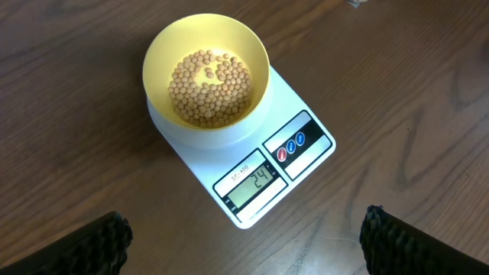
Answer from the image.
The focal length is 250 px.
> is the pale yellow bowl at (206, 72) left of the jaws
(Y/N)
Y
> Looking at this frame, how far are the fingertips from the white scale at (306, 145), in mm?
209 mm
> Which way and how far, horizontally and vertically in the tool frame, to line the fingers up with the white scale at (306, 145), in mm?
71 mm right, 64 mm down
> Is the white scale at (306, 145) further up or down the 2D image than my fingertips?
up
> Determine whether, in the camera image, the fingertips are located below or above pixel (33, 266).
above
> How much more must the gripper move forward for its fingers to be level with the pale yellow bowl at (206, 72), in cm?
20.6 cm
